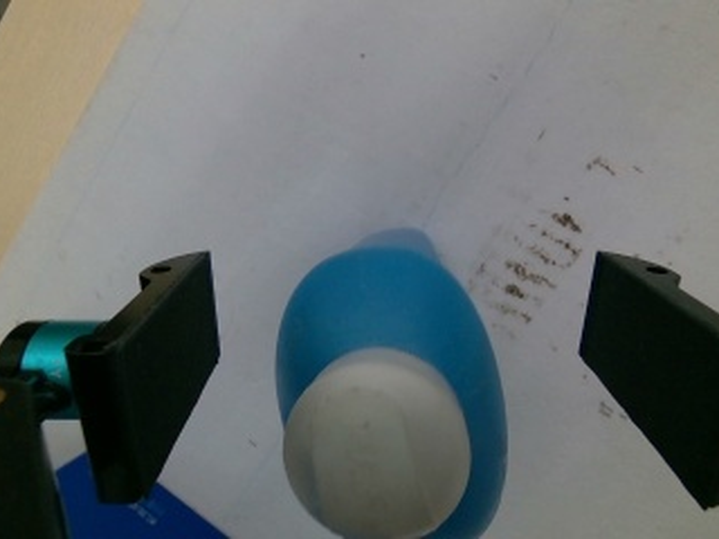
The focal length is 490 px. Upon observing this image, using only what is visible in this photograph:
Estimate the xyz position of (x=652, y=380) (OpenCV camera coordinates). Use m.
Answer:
(0.052, 0.020, 0.087)

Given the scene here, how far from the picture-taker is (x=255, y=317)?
11.02 inches

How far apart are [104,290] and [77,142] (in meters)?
0.089

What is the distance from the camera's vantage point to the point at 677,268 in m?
0.249

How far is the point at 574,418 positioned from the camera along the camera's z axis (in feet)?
0.860

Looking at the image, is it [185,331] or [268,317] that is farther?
[268,317]

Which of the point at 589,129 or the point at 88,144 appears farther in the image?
the point at 88,144

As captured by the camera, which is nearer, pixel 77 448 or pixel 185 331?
pixel 185 331

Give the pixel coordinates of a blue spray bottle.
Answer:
(392, 337)

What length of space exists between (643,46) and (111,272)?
31.5 centimetres

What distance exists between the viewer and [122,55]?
10.88 inches

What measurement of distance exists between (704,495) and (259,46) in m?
0.271

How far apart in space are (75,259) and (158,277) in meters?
0.237

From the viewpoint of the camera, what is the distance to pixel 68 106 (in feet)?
0.991

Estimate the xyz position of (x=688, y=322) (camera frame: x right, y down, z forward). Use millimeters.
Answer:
(52, 8, 77)

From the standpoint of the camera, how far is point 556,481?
26.6 cm

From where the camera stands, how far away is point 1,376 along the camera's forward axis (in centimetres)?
7.6

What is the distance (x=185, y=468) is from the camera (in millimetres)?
293
